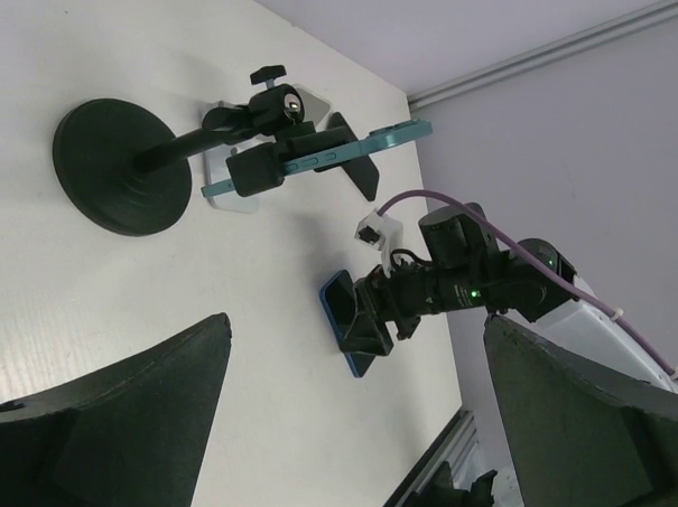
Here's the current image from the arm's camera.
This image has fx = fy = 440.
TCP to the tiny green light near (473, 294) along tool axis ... 20.9 cm.
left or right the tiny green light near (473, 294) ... Right.
